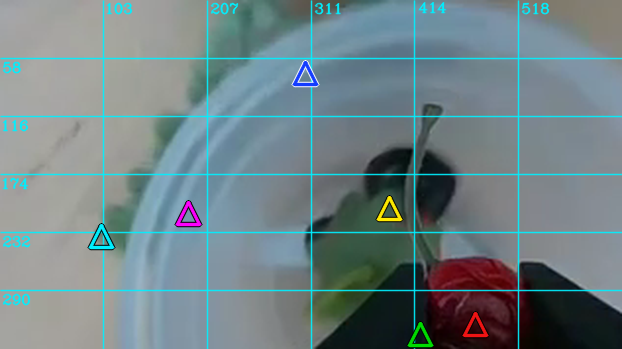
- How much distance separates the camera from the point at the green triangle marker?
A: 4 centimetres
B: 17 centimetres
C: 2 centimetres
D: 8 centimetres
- D: 8 centimetres
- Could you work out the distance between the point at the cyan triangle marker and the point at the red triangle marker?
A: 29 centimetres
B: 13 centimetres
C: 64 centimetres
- B: 13 centimetres
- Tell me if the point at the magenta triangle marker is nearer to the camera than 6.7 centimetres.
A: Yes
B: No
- B: No
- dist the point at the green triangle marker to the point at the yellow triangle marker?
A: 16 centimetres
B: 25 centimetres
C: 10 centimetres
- C: 10 centimetres
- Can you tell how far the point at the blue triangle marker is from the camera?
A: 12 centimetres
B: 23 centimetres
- A: 12 centimetres
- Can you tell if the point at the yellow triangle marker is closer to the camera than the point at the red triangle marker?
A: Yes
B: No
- B: No
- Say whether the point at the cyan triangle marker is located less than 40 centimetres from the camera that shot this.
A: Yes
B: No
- A: Yes
